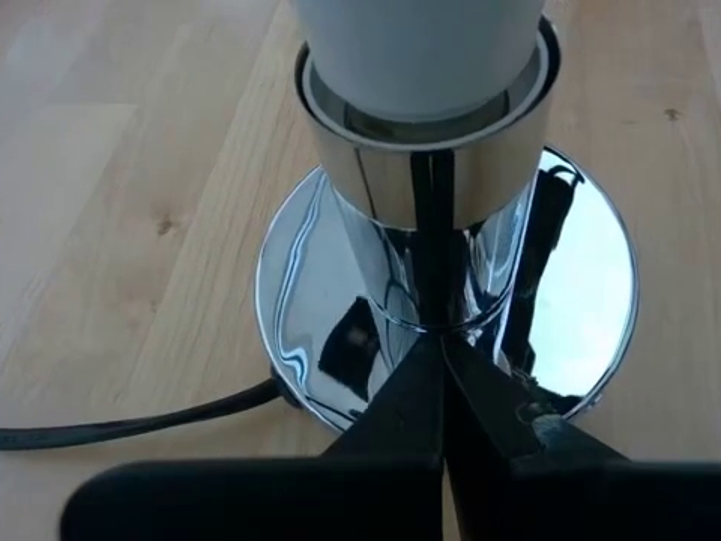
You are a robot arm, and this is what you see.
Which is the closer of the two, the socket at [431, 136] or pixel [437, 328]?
socket at [431, 136]
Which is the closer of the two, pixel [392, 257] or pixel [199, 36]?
pixel [392, 257]
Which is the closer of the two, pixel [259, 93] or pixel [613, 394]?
pixel [613, 394]
